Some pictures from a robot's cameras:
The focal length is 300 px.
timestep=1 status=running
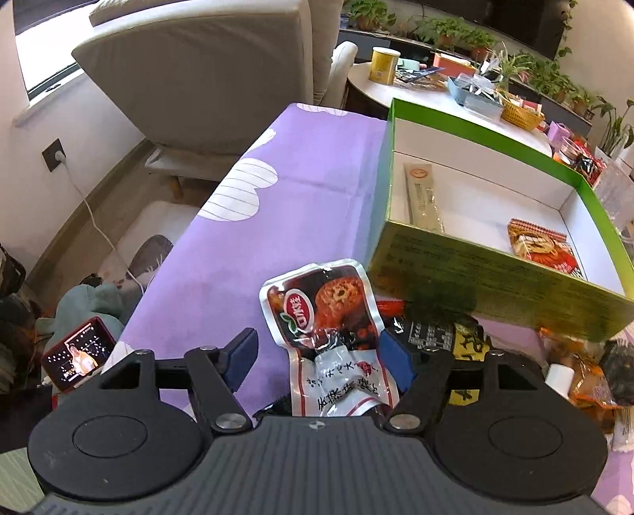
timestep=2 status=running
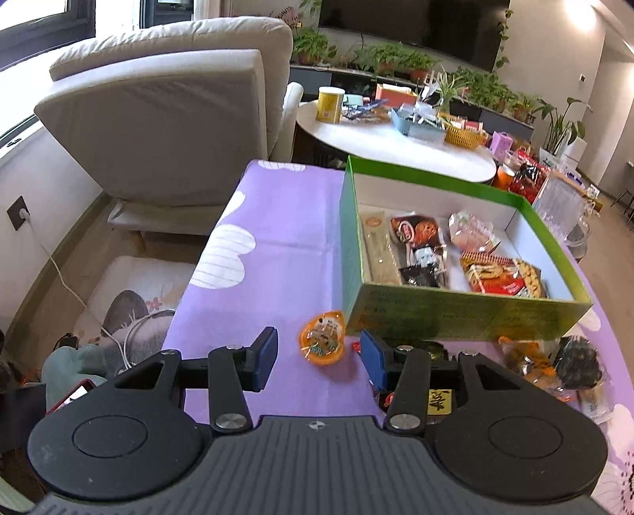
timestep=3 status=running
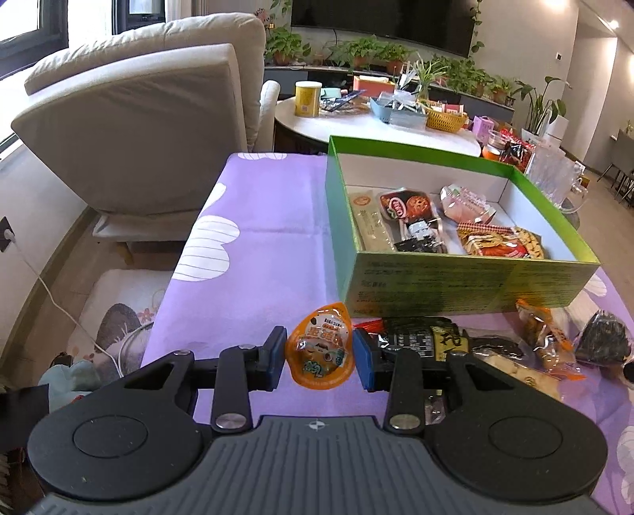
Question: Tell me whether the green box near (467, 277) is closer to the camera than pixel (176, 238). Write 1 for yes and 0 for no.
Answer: 1

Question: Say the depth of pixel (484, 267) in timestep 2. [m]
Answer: 0.295m

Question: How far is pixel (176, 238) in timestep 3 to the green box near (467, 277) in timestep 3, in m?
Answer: 0.816m

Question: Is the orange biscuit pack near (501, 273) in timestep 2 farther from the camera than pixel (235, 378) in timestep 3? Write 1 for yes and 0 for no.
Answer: 1

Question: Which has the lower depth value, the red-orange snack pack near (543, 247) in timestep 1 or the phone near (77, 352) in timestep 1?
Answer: the red-orange snack pack

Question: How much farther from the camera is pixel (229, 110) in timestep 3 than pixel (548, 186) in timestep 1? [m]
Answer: 0.188m

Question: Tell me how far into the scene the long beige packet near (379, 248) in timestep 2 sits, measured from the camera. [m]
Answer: 0.312m

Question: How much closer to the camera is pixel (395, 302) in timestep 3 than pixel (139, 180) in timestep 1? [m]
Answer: 0.820m

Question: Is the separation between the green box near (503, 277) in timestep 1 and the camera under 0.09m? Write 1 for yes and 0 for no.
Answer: 0

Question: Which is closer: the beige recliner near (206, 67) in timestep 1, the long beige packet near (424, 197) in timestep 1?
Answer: the long beige packet

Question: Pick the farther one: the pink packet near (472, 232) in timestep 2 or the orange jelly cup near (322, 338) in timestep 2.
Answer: the pink packet

